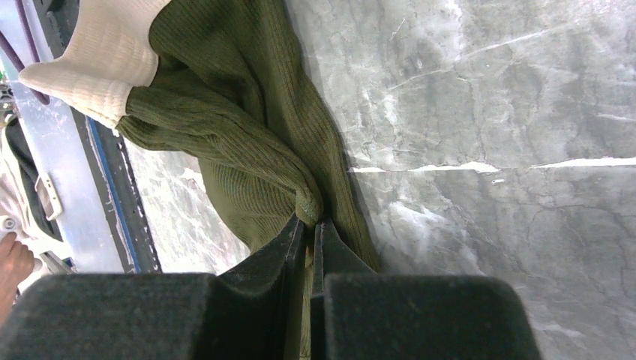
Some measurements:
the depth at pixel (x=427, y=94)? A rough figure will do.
4 inches

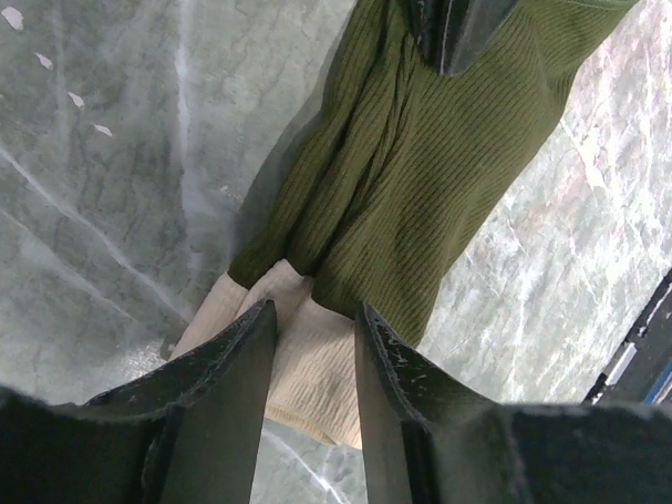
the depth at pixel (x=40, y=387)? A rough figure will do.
5 inches

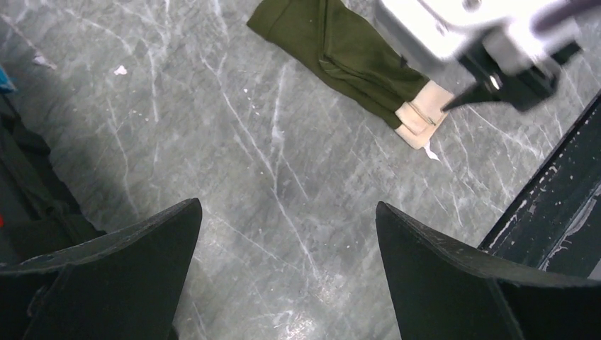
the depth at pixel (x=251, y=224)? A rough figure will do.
13 inches

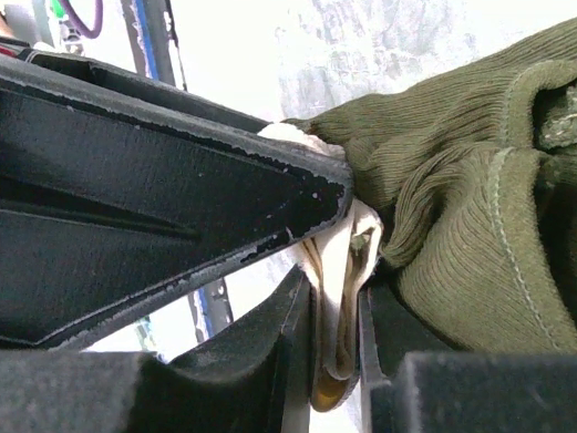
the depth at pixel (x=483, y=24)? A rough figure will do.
4 inches

